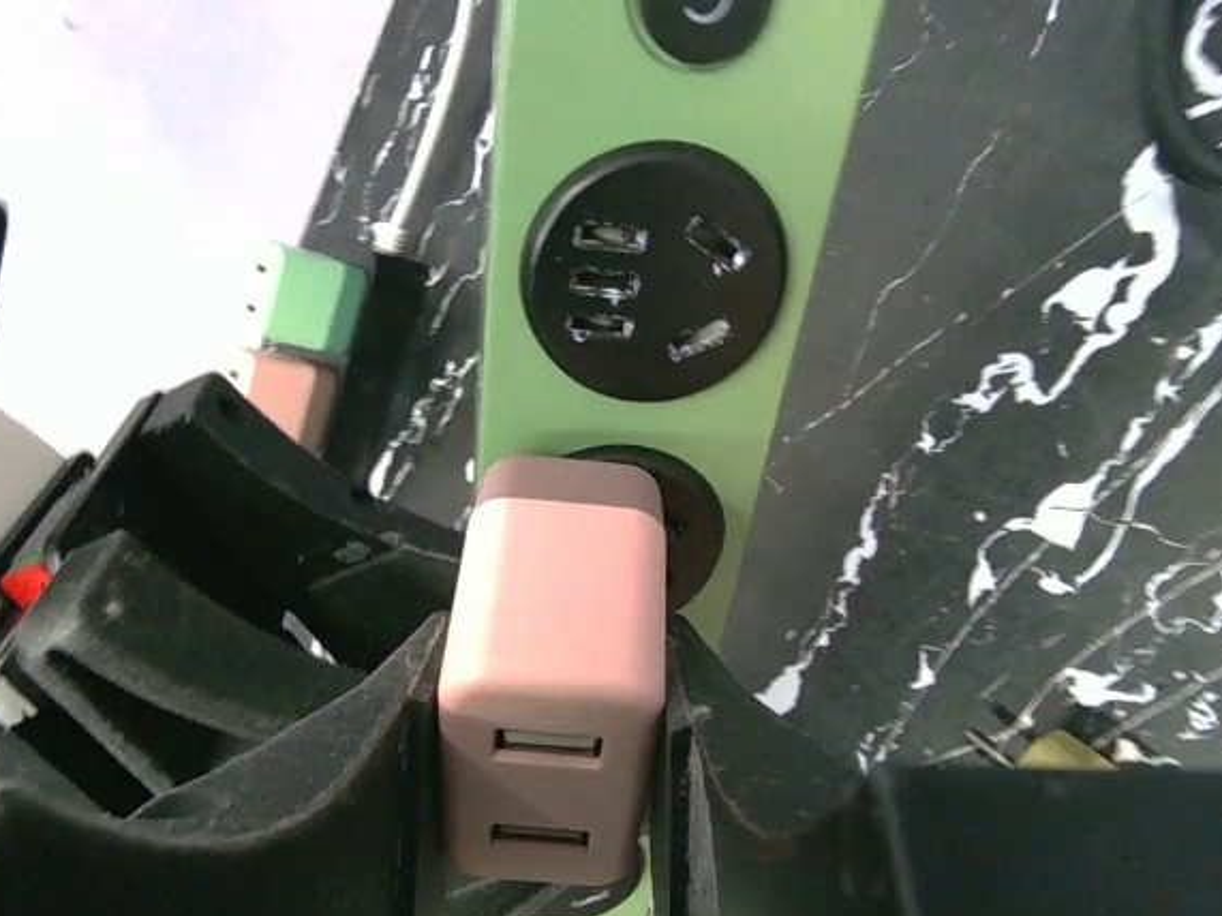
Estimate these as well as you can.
the plug near x=555, y=630 tip-to-tip length ... 6 cm.
straight-line distance the plug near x=555, y=630 to the green power strip near x=600, y=95 ... 7 cm.
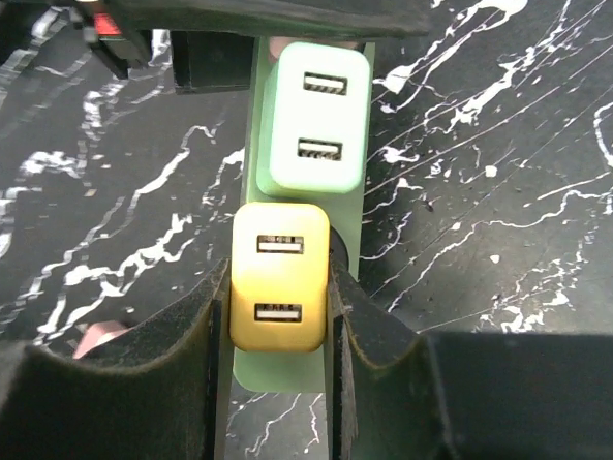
the end yellow plug tip-to-tip length ... 4 cm.
